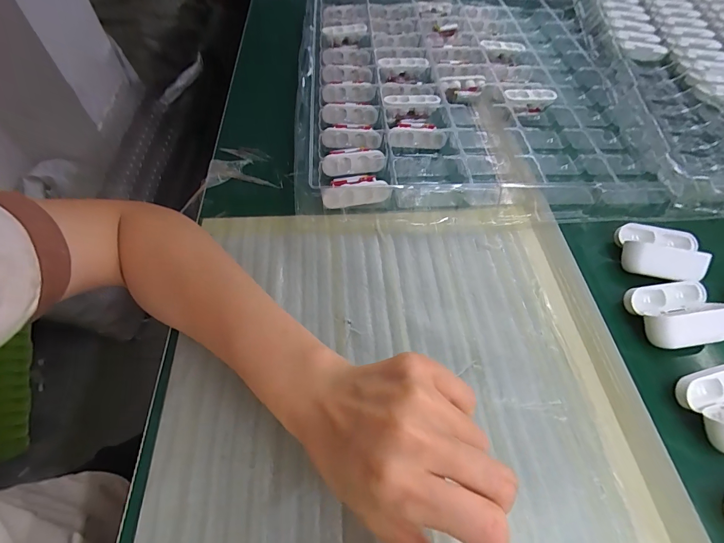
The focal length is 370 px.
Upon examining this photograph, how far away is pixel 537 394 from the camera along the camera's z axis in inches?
10.26

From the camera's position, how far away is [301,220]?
0.347 m

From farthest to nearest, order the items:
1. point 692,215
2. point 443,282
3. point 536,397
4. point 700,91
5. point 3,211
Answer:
point 700,91, point 692,215, point 443,282, point 536,397, point 3,211

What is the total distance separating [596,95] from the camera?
1.534 feet

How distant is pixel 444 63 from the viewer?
0.492 m

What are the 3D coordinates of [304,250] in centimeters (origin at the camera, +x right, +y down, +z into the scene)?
(-5.1, -1.9, 32.7)

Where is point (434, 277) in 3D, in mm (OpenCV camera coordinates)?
(61, 5, 313)

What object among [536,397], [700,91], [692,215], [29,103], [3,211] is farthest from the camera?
[29,103]

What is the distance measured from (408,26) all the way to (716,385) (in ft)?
1.842

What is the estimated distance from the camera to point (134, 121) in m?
1.094

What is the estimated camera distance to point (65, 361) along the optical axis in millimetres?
1023

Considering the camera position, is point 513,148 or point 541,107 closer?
point 513,148

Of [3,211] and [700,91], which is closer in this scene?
[3,211]

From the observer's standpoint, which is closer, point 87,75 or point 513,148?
point 513,148

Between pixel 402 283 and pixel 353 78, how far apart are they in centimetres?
31.1

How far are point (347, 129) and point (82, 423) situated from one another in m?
1.083

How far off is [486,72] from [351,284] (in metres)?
0.355

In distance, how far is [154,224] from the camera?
0.275 m

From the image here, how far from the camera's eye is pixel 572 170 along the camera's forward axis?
15.07 inches

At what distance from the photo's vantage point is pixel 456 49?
0.506 m

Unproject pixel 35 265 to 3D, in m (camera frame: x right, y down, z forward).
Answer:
(-0.181, -0.004, 0.207)

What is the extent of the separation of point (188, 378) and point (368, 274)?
0.154 metres

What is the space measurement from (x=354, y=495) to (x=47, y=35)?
4.204 ft
